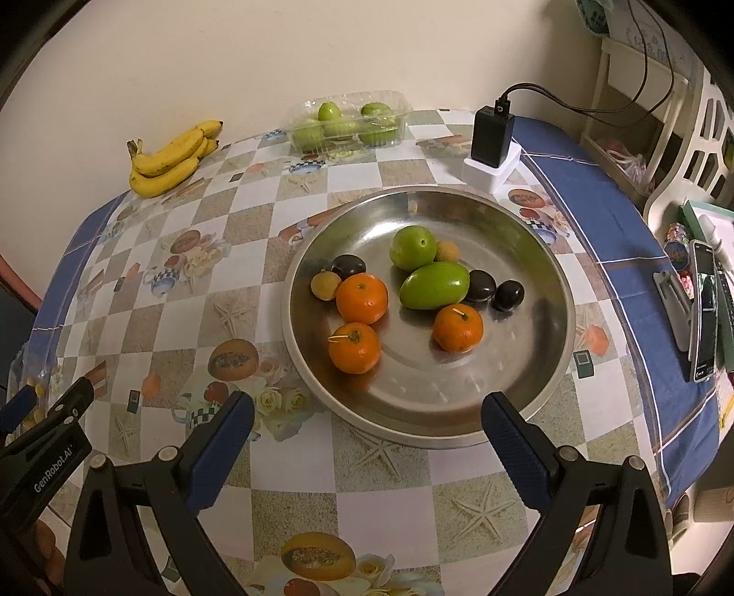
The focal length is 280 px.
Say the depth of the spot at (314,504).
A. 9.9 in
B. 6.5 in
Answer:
B
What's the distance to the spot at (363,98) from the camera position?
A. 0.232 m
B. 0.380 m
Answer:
B
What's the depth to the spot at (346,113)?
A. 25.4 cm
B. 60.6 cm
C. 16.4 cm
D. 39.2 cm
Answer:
D
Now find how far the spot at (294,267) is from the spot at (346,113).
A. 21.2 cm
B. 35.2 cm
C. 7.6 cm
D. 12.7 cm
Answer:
B
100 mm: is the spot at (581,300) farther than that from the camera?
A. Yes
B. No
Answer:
A
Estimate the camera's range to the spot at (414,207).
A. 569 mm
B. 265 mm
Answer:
B
